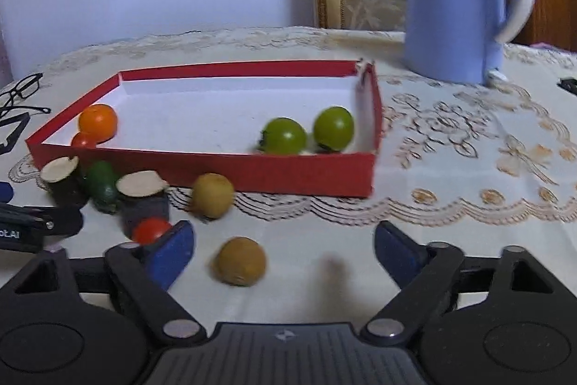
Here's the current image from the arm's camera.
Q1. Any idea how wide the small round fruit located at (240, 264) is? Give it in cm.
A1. 2.6 cm.

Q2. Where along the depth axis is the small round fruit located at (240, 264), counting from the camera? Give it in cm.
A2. 16.3 cm.

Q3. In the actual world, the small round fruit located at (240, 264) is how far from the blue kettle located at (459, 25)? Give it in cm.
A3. 37.3 cm.

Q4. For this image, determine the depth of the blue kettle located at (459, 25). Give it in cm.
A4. 36.9 cm.

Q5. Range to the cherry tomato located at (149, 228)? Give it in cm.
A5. 18.3 cm.

